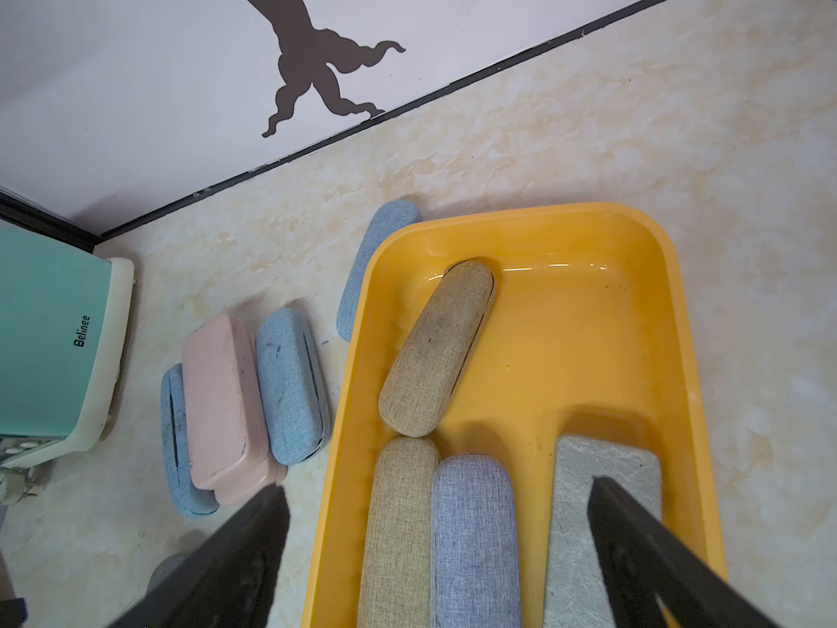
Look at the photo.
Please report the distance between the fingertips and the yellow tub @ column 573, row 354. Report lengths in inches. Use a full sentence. The yellow tub @ column 573, row 354 sits 9.7 inches from the gripper's fingertips.
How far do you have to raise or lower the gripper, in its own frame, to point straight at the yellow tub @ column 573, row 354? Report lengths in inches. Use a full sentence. The TCP, moving up or down in the end effector's frame to center on the yellow tub @ column 573, row 354, needs to go 3.4 inches down.
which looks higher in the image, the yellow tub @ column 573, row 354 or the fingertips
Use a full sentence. The yellow tub @ column 573, row 354 is higher in the image.
